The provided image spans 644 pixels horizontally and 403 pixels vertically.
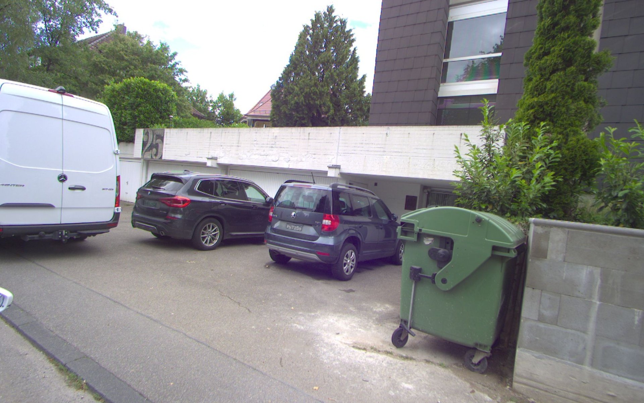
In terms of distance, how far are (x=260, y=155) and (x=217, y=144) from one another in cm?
225

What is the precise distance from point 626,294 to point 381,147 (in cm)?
717

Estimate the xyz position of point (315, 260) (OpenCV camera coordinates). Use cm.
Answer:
(-14, 82, 568)

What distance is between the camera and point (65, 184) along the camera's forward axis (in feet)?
17.5

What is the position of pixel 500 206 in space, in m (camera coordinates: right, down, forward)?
(2.24, -0.05, 4.19)

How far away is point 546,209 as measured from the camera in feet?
14.2

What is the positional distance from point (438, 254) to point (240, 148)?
1014 cm

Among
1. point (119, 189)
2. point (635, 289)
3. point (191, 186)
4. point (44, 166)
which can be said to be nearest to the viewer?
point (635, 289)

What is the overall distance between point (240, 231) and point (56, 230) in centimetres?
354

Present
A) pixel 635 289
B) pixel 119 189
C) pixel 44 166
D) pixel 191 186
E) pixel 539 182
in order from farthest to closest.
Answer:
pixel 191 186 → pixel 119 189 → pixel 44 166 → pixel 539 182 → pixel 635 289

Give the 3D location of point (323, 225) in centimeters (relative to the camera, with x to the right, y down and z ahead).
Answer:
(-1, 24, 558)

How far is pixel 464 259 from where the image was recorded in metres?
2.94

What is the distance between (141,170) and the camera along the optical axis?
53.0 ft

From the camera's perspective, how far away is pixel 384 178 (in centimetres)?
1006

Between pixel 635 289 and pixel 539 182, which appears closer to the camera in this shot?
pixel 635 289

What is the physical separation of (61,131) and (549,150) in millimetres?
7073

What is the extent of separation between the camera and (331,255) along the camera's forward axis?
5531 mm

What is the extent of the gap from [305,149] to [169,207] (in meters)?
5.01

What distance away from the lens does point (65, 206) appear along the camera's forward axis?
5.37 m

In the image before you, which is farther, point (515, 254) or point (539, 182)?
point (539, 182)

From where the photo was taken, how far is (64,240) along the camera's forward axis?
531 centimetres

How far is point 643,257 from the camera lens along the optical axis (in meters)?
2.41

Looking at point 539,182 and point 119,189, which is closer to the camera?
point 539,182
